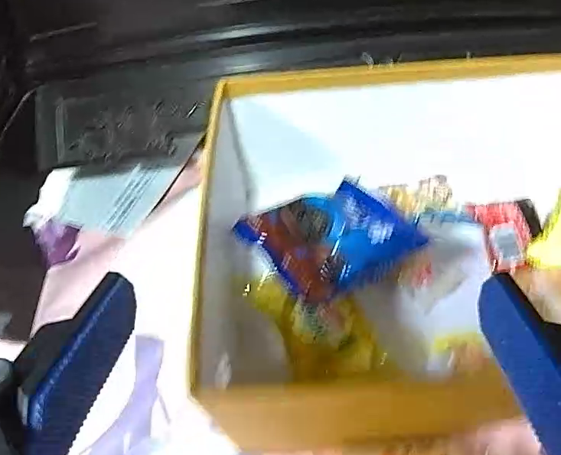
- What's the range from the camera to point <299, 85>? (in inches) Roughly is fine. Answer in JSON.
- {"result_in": 13}
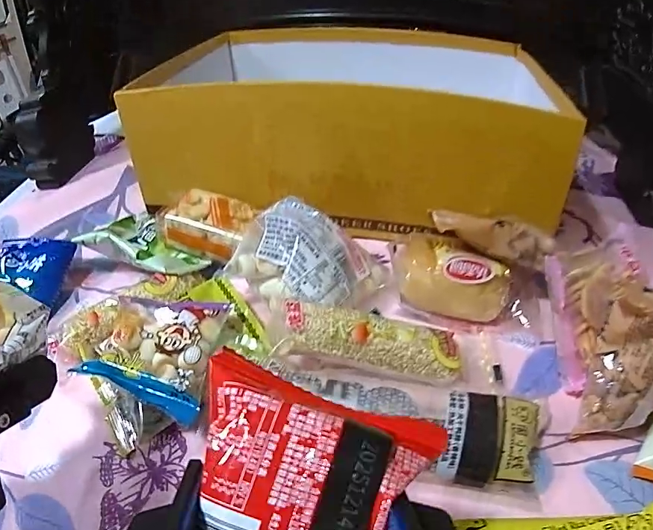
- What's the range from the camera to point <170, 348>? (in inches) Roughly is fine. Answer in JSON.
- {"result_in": 9}
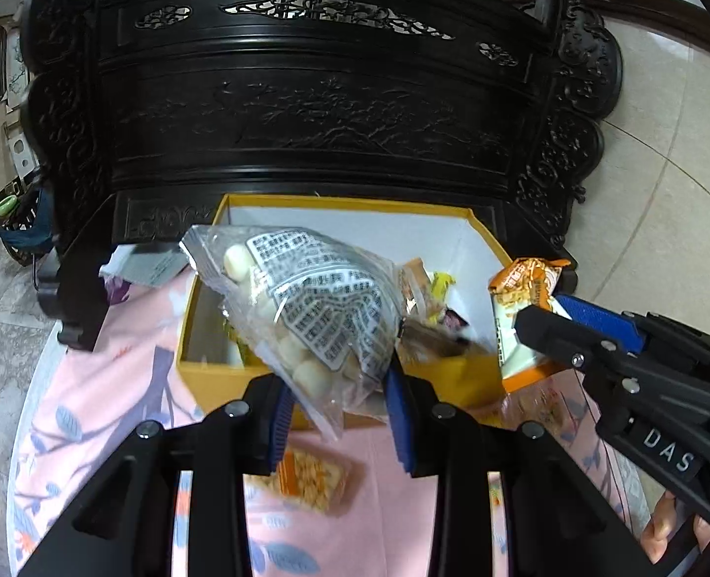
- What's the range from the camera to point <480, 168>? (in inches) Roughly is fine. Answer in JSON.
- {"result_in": 17}
